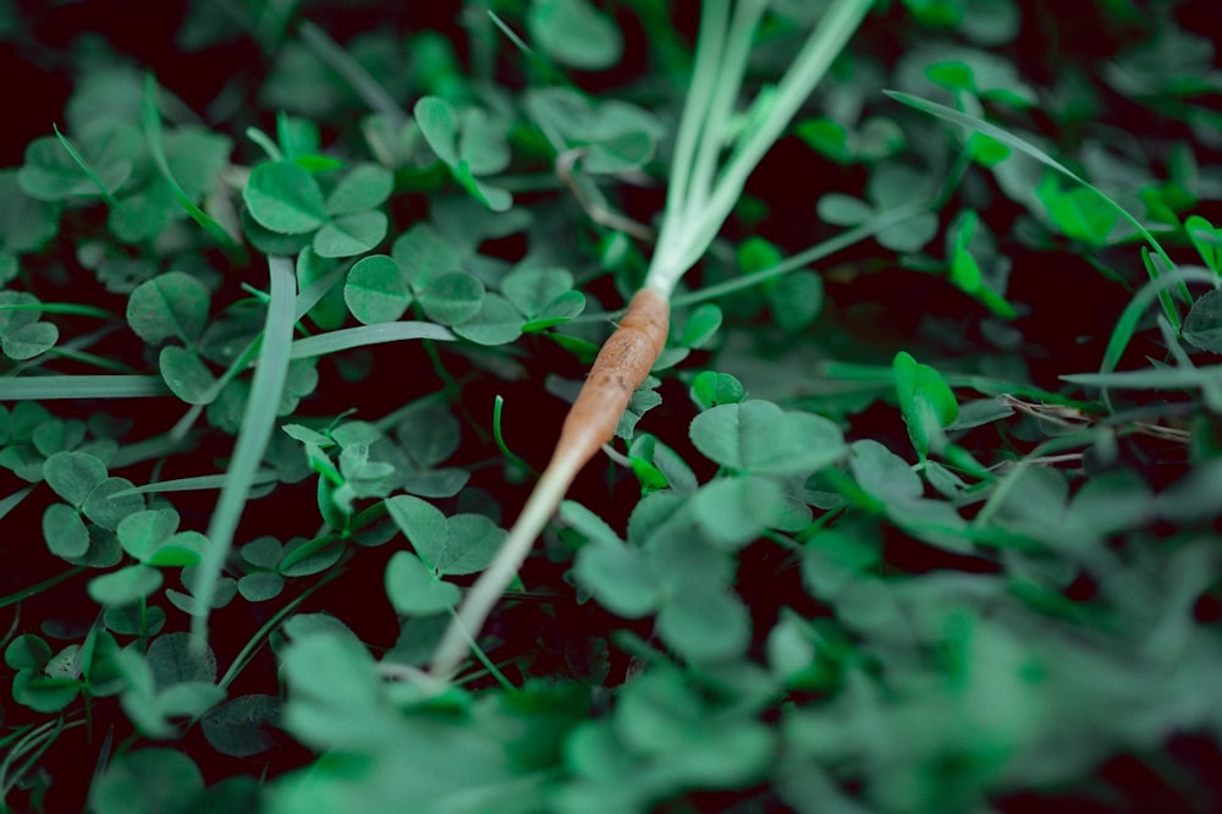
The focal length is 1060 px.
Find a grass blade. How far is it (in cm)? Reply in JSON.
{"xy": [249, 436], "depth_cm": 16.8}
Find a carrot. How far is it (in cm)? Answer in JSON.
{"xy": [565, 460], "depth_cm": 17.5}
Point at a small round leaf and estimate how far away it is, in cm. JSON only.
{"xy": [285, 198], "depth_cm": 20.0}
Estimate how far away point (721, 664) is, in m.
0.144
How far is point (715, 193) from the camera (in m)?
0.231
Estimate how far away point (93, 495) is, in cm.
18.2
